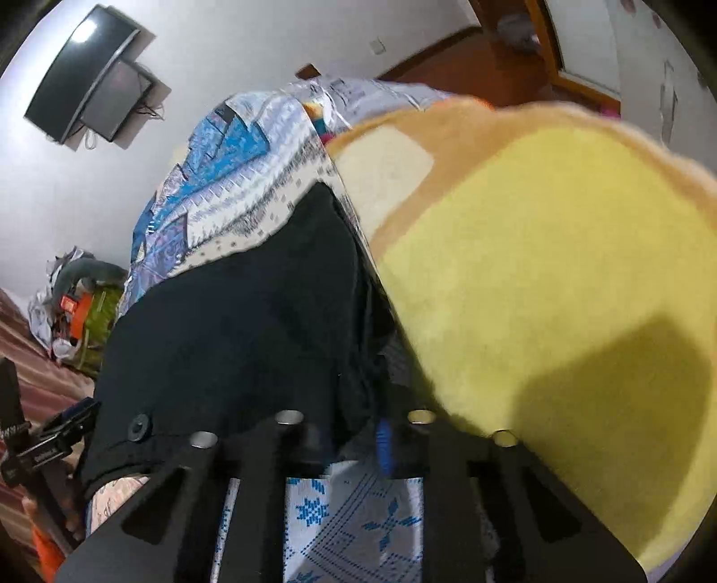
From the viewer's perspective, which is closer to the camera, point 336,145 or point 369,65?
point 336,145

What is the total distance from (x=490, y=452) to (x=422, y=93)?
390mm

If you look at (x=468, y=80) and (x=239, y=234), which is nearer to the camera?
(x=239, y=234)

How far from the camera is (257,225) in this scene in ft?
0.95

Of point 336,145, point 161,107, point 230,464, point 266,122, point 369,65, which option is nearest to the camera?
point 230,464

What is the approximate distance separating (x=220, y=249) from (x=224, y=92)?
1414 millimetres

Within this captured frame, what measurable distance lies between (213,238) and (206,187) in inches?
5.51

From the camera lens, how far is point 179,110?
1.02 meters

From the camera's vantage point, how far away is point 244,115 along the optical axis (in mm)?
463

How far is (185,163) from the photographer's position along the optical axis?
0.63 metres

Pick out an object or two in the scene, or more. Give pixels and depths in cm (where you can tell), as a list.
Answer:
- patterned bedspread (251,180): 36.2 cm
- yellow blanket (560,269)
- dark screen (85,72)
- black pants (233,323)
- black button (140,427)

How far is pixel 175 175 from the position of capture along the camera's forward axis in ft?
2.14

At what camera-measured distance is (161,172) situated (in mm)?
1208

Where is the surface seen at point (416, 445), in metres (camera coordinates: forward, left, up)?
(0.073, -0.020, -0.044)

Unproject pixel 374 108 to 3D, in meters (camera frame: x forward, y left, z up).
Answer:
(0.290, -0.031, 0.237)

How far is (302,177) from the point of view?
251 mm

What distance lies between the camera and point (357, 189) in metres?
0.20

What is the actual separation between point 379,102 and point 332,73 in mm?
1425
